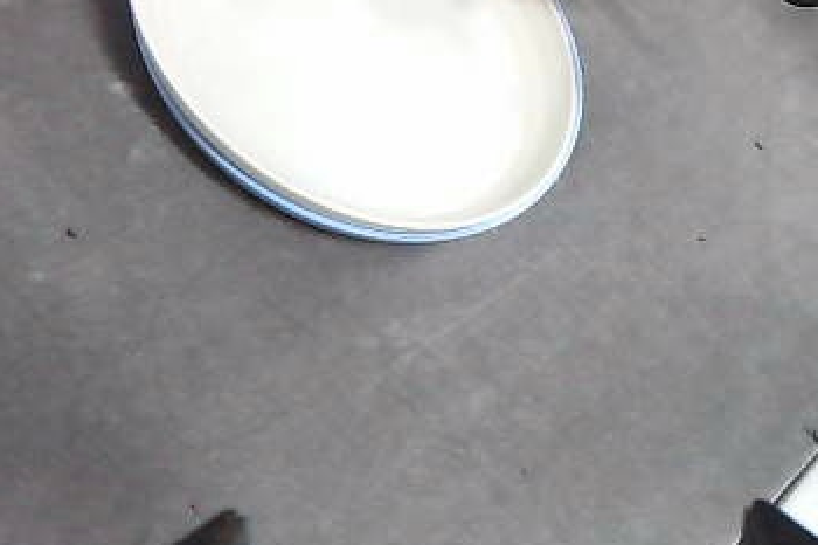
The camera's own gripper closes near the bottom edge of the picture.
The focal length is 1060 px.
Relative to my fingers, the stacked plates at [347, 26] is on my left.
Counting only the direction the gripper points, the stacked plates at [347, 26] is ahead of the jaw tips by 0.385 m.
